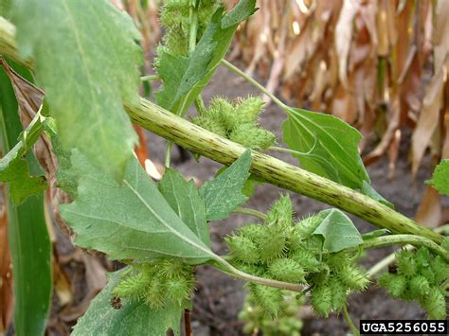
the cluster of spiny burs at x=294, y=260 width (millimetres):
61
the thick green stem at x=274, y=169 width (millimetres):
12
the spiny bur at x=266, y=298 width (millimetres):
14
